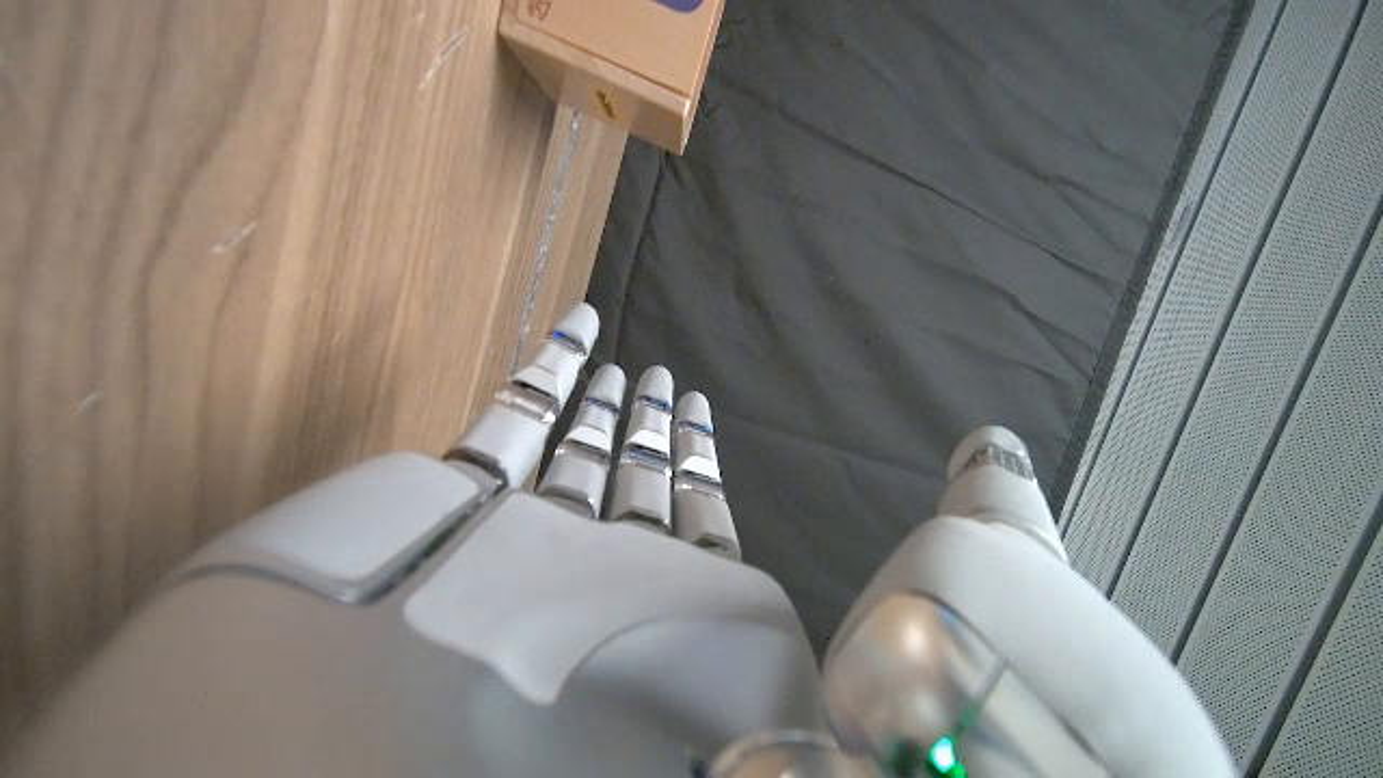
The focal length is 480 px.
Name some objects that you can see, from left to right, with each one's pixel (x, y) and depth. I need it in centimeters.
- orange cardboard box: [636, 65], 21.5 cm
- black fabric sheet: [884, 234], 70.1 cm
- gray perforated metal panel: [1165, 383], 137.5 cm

